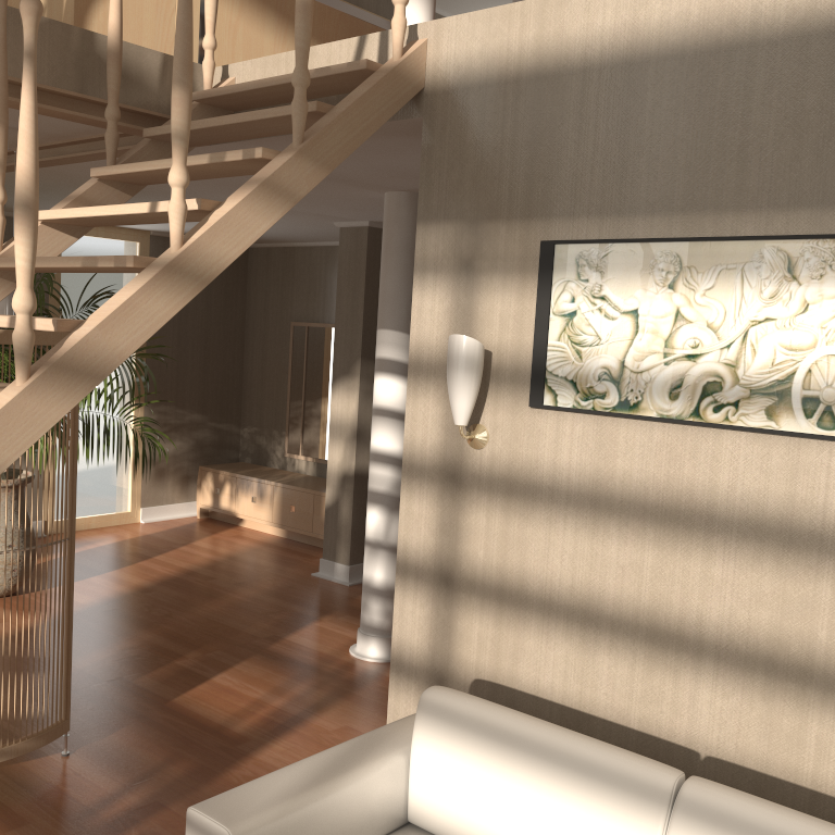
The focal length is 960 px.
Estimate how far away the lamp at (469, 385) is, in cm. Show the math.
Edge pixels: (465, 335), (470, 446)
True size ≈ 34.1 cm
Apparent size = √((470 − 465)² + (446 − 335)²) = 111 px
Depth = focal length × true size / apparent size = 960 × 34.1 / 111 = 294.9 cm
